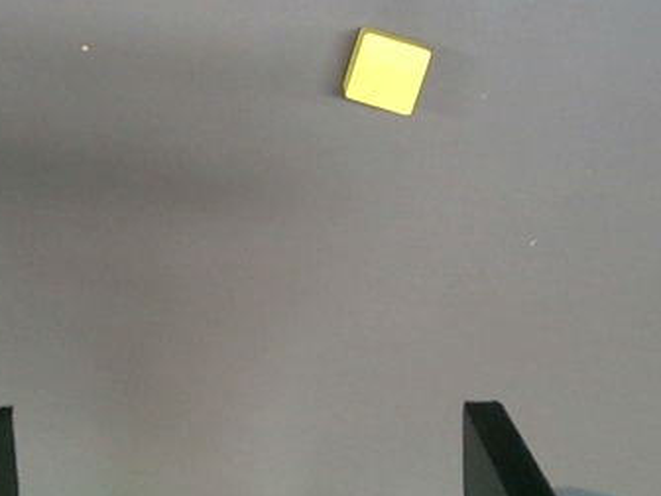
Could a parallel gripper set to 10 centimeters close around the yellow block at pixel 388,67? yes
